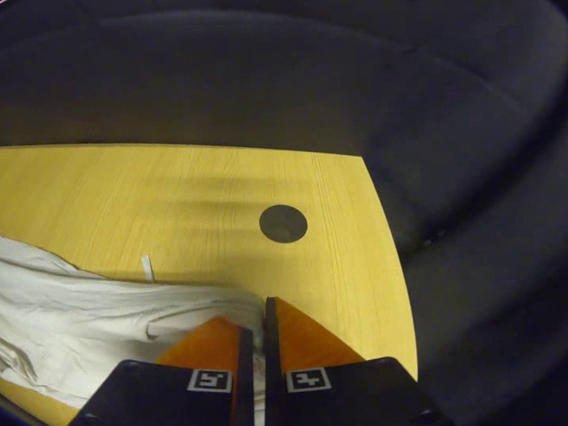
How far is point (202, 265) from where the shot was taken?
0.245 metres

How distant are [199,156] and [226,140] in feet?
0.158

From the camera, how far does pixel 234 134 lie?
32.0cm

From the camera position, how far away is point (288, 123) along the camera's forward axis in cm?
31.1

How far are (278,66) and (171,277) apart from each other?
27.3cm

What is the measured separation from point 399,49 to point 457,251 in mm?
356

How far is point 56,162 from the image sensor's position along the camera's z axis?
27.5 centimetres

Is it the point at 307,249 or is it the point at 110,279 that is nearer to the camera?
the point at 110,279

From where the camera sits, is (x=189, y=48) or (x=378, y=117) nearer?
(x=189, y=48)

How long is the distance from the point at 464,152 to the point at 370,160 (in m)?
0.161

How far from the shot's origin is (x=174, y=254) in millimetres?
246

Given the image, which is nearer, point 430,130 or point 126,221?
point 126,221

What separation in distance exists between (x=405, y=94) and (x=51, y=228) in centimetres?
49.4

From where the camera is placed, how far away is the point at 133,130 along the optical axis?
0.283 m

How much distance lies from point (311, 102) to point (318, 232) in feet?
0.578

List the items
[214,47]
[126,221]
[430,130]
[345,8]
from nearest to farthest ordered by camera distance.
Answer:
[345,8]
[214,47]
[126,221]
[430,130]

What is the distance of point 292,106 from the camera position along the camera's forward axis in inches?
11.20

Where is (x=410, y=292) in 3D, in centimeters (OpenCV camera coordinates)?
(24.7, 17.8, 43.0)

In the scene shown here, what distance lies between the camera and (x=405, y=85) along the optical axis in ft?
0.831

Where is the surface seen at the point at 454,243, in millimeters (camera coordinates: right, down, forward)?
(293, 66, 365)

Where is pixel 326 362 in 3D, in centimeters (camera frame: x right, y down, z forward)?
(1.8, 6.4, 8.0)

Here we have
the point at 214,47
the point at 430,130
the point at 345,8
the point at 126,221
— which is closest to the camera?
the point at 345,8

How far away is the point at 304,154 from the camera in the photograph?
371mm
